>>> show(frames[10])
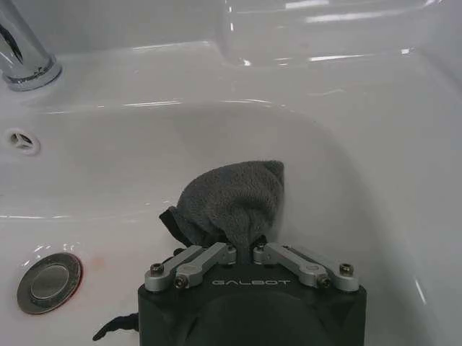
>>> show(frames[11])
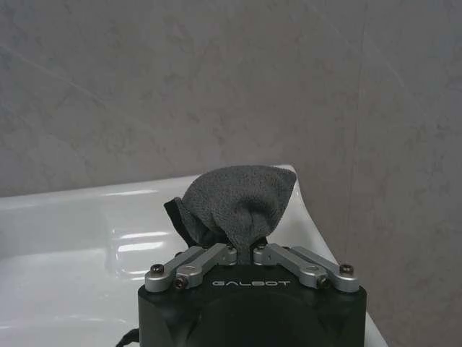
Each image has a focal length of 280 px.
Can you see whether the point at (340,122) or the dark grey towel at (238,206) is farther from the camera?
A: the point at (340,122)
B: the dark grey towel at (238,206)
A: the point at (340,122)

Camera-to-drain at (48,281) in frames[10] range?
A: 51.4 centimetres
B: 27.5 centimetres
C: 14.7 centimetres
B: 27.5 centimetres

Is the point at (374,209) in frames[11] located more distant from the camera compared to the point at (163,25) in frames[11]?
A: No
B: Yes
B: Yes

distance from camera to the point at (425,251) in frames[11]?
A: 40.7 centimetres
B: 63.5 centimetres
A: 40.7 centimetres

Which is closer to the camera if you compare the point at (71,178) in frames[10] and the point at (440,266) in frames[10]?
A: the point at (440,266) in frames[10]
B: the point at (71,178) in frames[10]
A: the point at (440,266) in frames[10]

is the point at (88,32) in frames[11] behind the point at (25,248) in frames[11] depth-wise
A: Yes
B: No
B: No

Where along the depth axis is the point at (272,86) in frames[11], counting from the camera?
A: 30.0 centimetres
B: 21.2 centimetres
A: 30.0 centimetres

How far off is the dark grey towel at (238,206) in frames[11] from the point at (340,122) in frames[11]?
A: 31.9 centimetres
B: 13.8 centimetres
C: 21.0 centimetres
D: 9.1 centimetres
C: 21.0 centimetres

